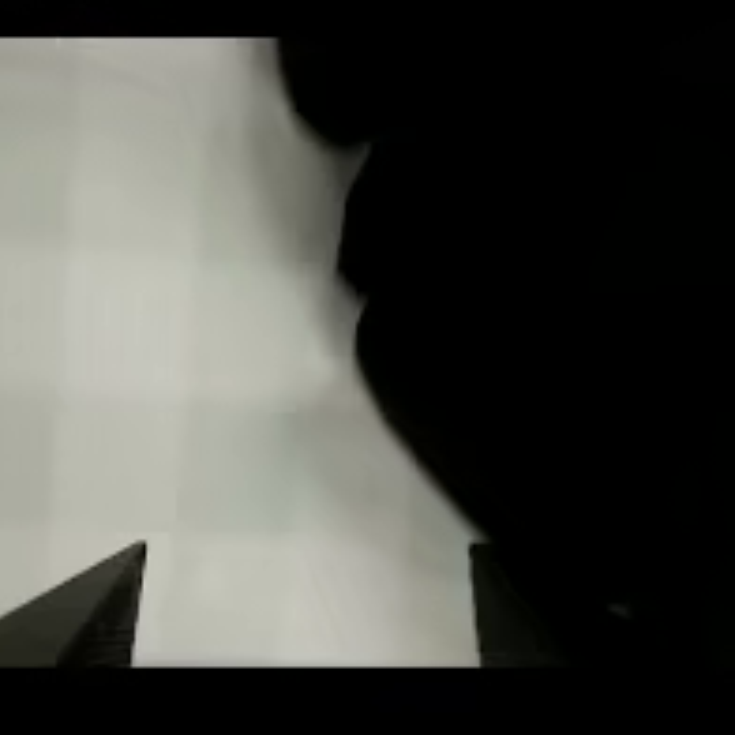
Seen from the camera, the surface at (125, 489) lies at a depth of 11.4 in.
Seen from the camera, the surface at (433, 583) lies at a depth of 12.4 in.
Seen from the camera, the surface at (91, 613) lies at a depth of 5.9 in.
Seen from the camera, the surface at (193, 429) lies at a depth of 11.6 in.
Seen from the camera, the surface at (211, 429) lies at a depth of 11.6 in.
Seen from the camera, the surface at (253, 99) lies at a depth of 11.3 in.
